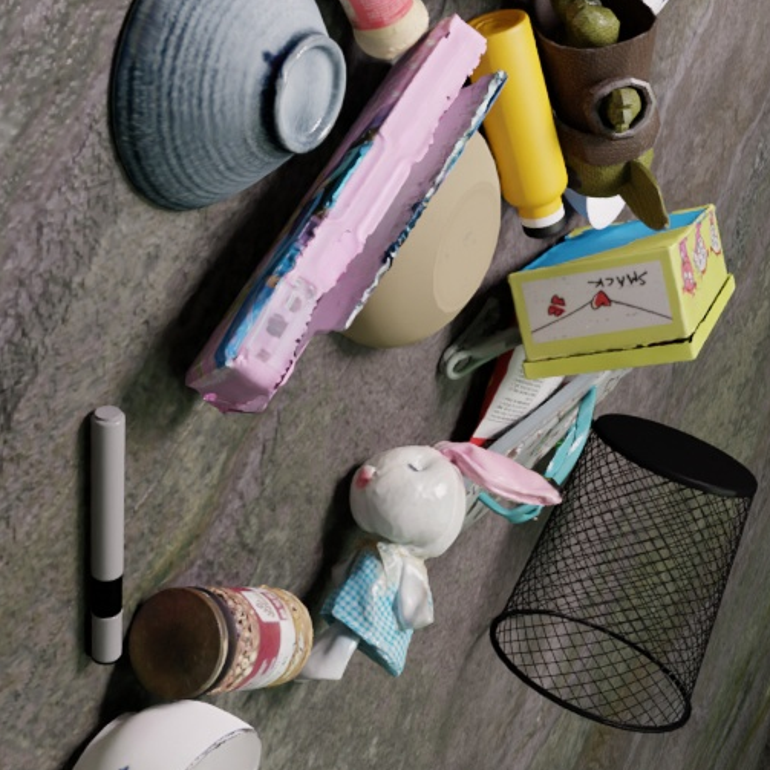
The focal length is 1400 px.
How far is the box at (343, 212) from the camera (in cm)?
72.0
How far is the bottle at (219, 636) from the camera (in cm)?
75.8
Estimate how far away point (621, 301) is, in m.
0.980
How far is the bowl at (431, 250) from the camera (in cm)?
84.2
